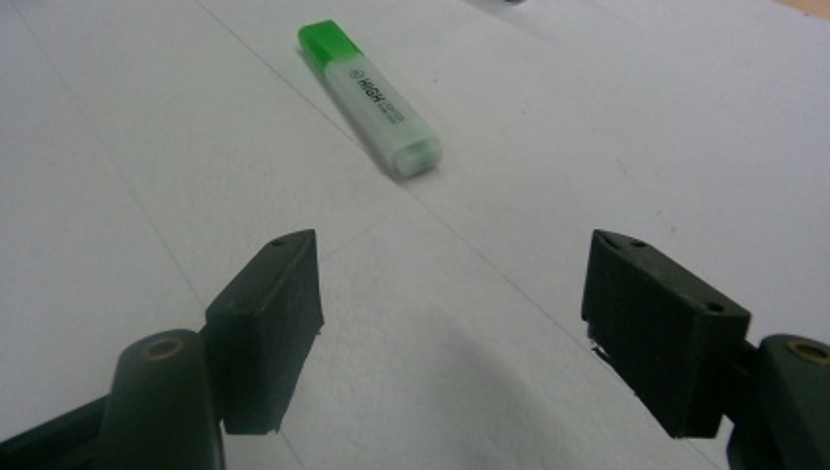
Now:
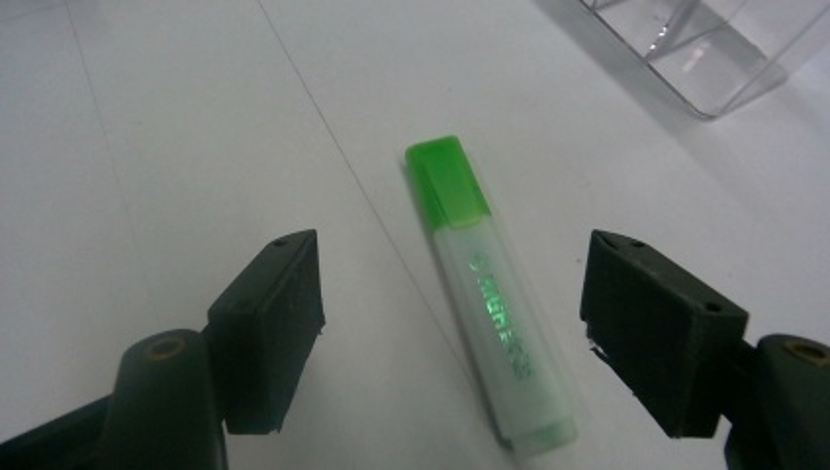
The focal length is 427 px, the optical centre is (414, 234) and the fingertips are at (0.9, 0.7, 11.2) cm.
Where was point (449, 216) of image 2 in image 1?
[333, 56]
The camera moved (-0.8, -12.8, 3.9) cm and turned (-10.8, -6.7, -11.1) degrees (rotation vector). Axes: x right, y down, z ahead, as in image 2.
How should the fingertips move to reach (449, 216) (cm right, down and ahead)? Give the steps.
Match in image 1: (333, 56)
Lens distortion: small
With the camera's turn undone = (333, 56) rotated by (10.8, 6.7, 11.1) degrees = (425, -54)
Shift in y = -54 − 216 = -270 px
Pixels from centre = -54 − 234 = -288 px
Depth = (focal length × move down − pixels from centre × move ahead) / shift = (427 × (-12.8) − (-288) × 3.9) / (-270) = (-5465.6 − (-1123.2)) / (-270) = -4342.4 / (-270) = 16.1 cm
Right of the camera = (x − centre x) × depth / focal length = (449 − 414) × 16.1 / 427 = 1.3 cm
Down from the camera = (y − centre y) × depth / focal length = (216 − 234) × 16.1 / 427 = -0.7 cm
From the fingertips = (right, down, depth) − fingertips = (1.3, -0.7, 16.1) − (0.9, 0.7, 11.2) = (0.4, -1.4, 4.9) cm
Would the fingertips close on that exact spot? no
